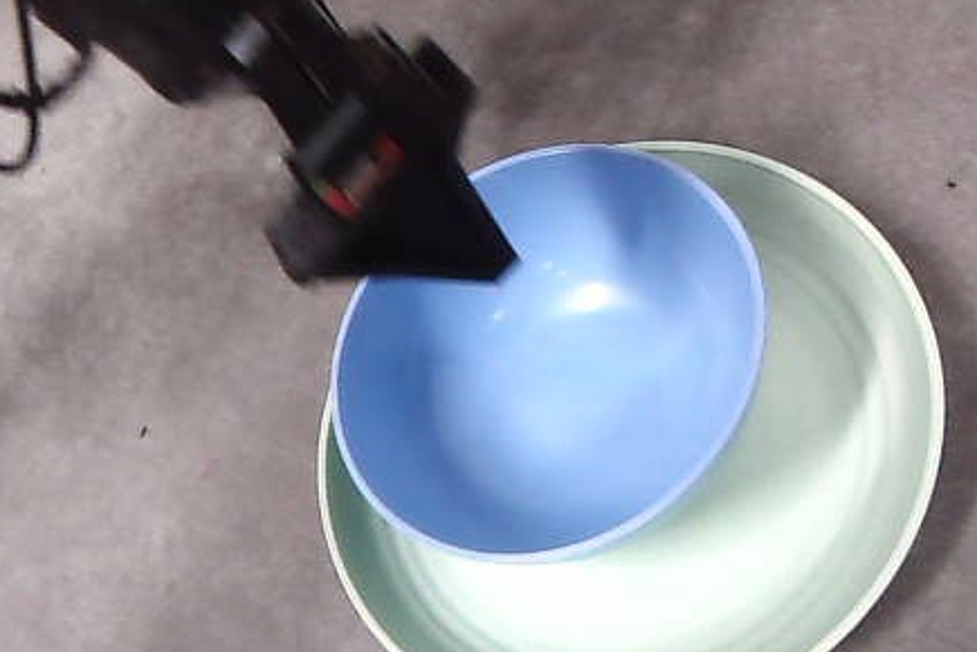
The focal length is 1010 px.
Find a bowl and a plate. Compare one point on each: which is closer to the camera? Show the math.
Bowl: pixel (549, 354), depth ≈ 35.9 cm
Plate: pixel (726, 590), depth ≈ 31.2 cm
Compare the depths: 31.2 < 35.9
Closer: plate
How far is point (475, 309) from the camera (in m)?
0.36
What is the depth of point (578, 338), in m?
0.36
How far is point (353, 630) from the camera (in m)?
0.37
